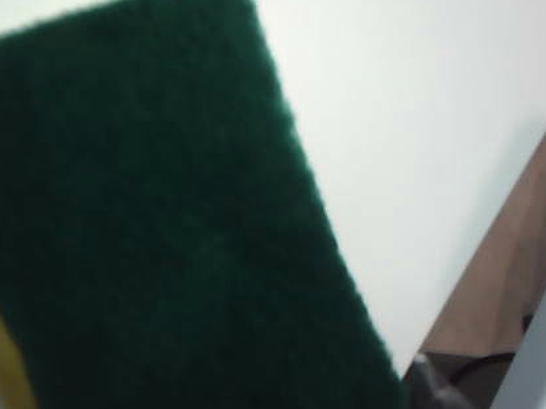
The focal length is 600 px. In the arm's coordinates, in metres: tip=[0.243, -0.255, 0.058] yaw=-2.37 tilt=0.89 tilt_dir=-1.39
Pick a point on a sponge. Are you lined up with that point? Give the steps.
Sponge: at (132, 220)
Spot straight below the gripper: (106, 359)
Gap right in the image ≈ 0.003 m
Gap up in the image ≈ 0.028 m
Image right, in the arm's axes = (cos(yaw), sin(yaw)) = (cos(-2.37), sin(-2.37)) = (-0.717, -0.697)
Image up, in the arm's axes = (-sin(yaw), cos(yaw)) = (0.697, -0.717)
Move = gap right × image right + gap up × image up = 0.003 × (-0.717, -0.697) + 0.028 × (0.697, -0.717) = (0.017, -0.022) m
Target = tip + move = (0.243, -0.255) + (0.017, -0.022) = (0.260, -0.277) m
Length of the move = √(0.017² + (-0.022)²) = 0.028 m
Lined up (within 0.02 m)? 0.028 ≥ 0.02, so no
